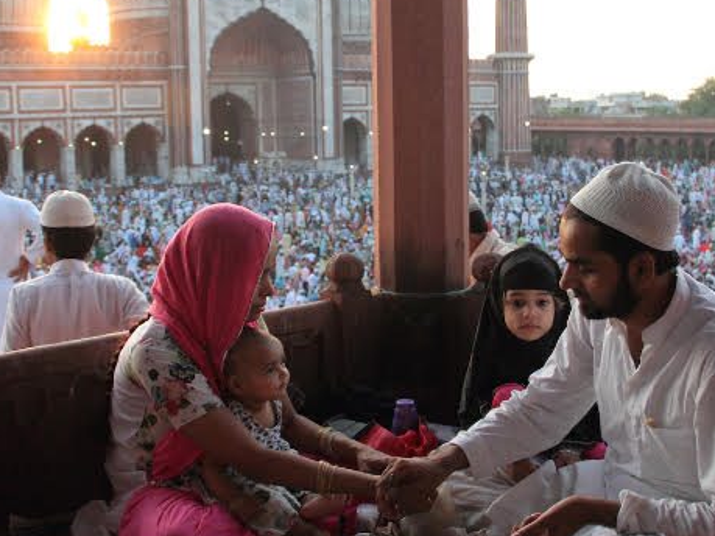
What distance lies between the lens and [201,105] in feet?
64.0

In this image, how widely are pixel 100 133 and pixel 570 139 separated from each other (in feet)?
40.0

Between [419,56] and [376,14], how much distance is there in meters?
0.20

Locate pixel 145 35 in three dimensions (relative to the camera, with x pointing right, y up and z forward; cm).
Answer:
(-453, 499, 2144)

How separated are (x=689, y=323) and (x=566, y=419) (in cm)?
40

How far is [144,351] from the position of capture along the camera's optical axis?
1.85m

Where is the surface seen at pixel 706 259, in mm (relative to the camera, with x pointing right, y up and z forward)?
(3729, 93, 10706)

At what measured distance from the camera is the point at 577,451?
222 cm

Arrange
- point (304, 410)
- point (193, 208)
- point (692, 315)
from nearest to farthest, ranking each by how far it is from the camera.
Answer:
point (692, 315), point (304, 410), point (193, 208)

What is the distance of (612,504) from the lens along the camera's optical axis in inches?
63.0

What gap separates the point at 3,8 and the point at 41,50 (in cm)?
205

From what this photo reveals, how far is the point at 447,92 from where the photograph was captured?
2915mm

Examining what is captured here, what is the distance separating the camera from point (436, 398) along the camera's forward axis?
2968mm

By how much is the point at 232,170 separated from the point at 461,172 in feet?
61.5

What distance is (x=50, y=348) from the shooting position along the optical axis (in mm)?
2213

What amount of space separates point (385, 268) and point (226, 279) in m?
1.22

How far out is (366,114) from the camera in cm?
2226

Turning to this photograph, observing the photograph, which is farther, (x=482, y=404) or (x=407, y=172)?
(x=407, y=172)

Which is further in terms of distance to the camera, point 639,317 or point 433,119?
point 433,119

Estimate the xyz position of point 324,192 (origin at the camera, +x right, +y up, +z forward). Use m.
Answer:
(-0.56, 1.30, 17.26)

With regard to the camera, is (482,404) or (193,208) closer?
(482,404)

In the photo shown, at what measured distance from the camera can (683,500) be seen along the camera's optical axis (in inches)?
63.1

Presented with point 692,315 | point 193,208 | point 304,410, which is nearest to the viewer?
point 692,315
